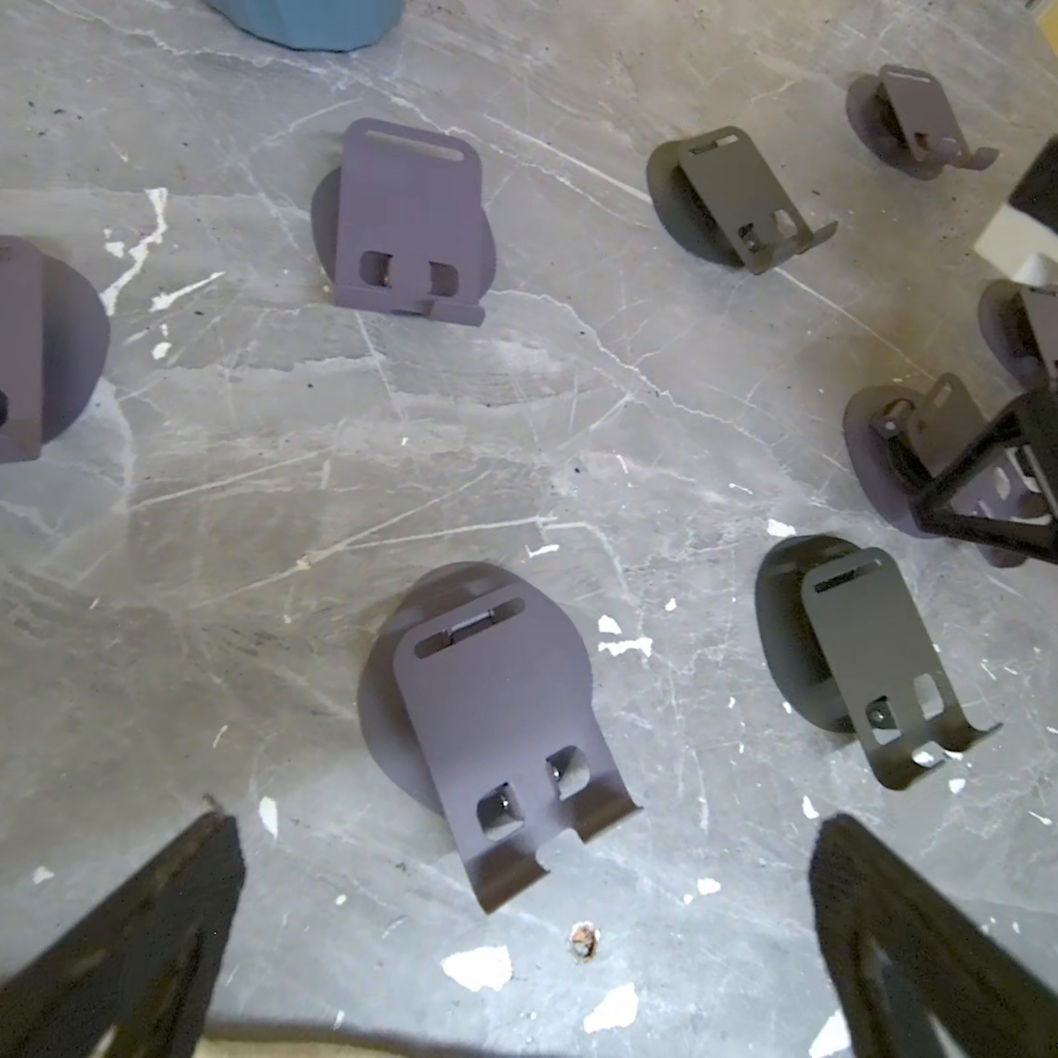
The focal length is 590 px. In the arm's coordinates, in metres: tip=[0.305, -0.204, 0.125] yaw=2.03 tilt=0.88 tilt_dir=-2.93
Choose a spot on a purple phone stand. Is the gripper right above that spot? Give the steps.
Purple phone stand: at (495, 726)
Going straight down, the gripper lands at: (416, 805)
Offset right in the image ≈ 0.023 m
Offset up in the image ≈ 0.023 m
Image right, in the arm's axes = (cos(yaw), sin(yaw)) = (cos(2.03), sin(2.03)) = (-0.443, 0.896)
Image up, in the arm's axes = (-sin(yaw), cos(yaw)) = (-0.896, -0.443)
Move = offset right · image right + offset up · image up = 0.023 · (-0.443, 0.896) + 0.023 · (-0.896, -0.443) = (-0.031, 0.010) m
Goal = tip + move = (0.305, -0.204) + (-0.031, 0.010) = (0.274, -0.194) m
Distance to move = √((-0.031)² + 0.010²) = 0.033 m
Lined up (within 0.02 m)? 0.033 ≥ 0.02, so no
